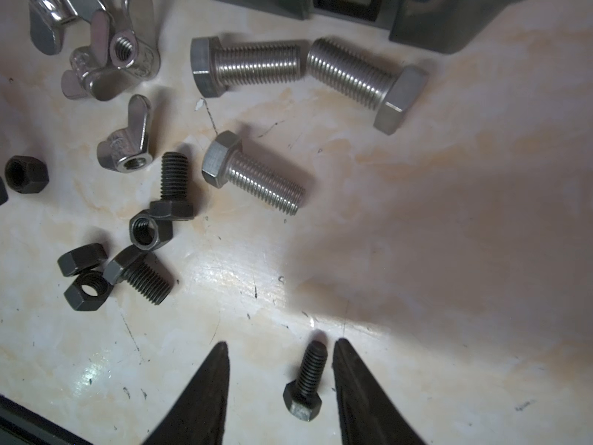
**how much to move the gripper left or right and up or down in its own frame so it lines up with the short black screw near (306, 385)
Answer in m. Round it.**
right by 0.01m, then down by 0.04m

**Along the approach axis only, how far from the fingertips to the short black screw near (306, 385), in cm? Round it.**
roughly 2cm

